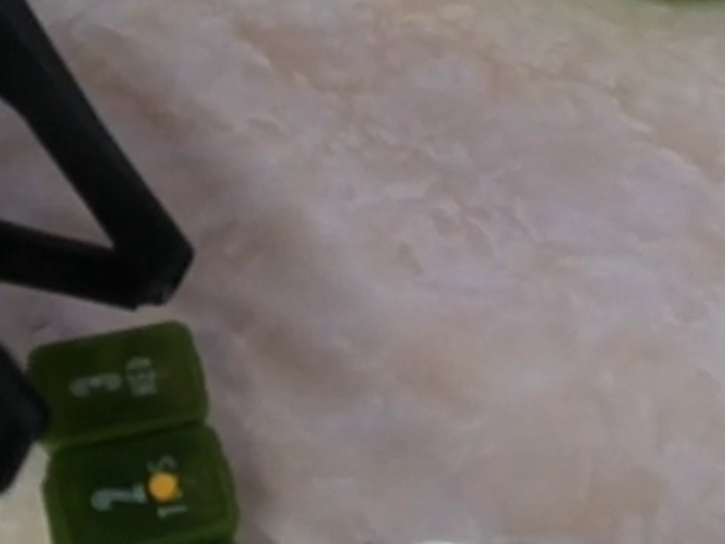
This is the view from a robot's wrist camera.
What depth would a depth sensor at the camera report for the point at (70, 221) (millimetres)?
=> The estimated depth of the point at (70, 221) from the camera is 325 millimeters.
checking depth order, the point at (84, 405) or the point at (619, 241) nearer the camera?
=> Between the point at (84, 405) and the point at (619, 241), the one more in the foreground is the point at (84, 405).
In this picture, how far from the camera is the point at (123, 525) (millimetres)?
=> As far as I can tell, the point at (123, 525) is 241 millimeters from the camera.
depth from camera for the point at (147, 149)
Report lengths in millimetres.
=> In camera coordinates, the point at (147, 149) has a depth of 345 millimeters.
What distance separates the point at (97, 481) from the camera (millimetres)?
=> In this image, the depth of the point at (97, 481) is roughly 247 millimeters.
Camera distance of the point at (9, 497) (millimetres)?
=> The camera depth at the point at (9, 497) is 271 millimeters.
